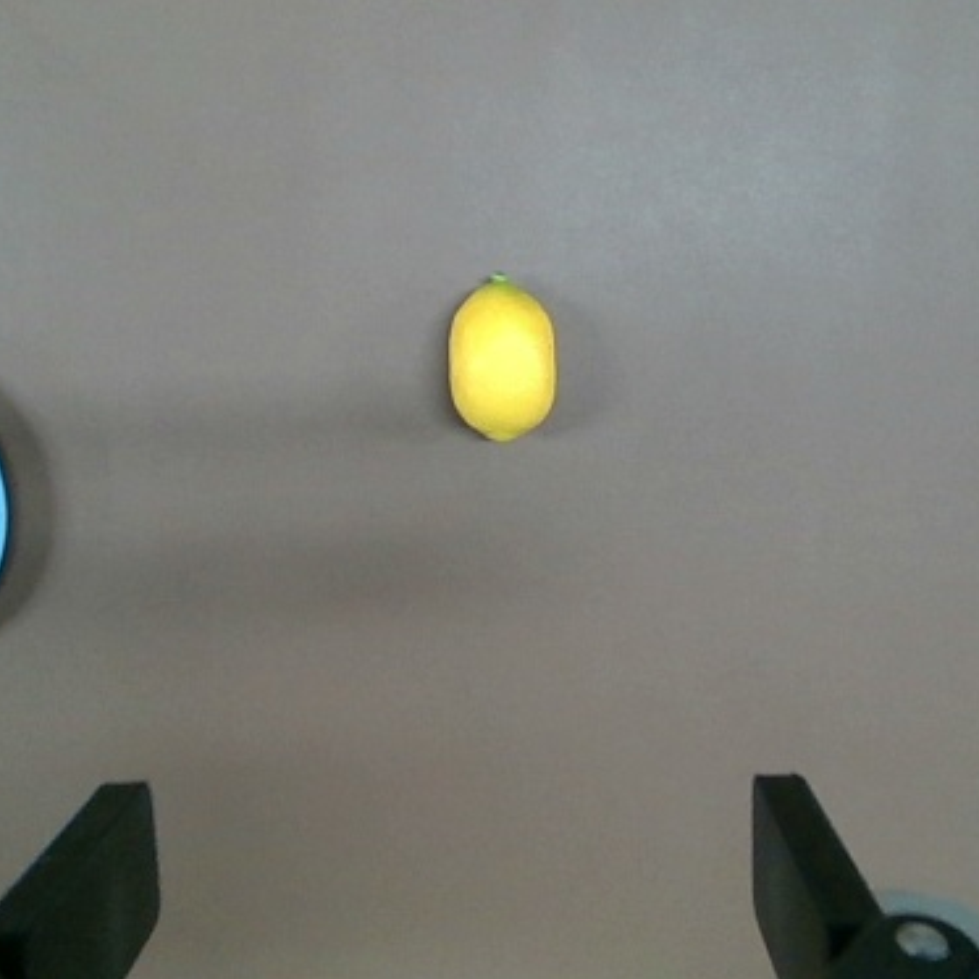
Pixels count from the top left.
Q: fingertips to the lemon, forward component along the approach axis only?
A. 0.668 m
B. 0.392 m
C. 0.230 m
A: B
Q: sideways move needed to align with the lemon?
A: right by 0.003 m
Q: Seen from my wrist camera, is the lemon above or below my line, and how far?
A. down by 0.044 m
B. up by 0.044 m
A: B
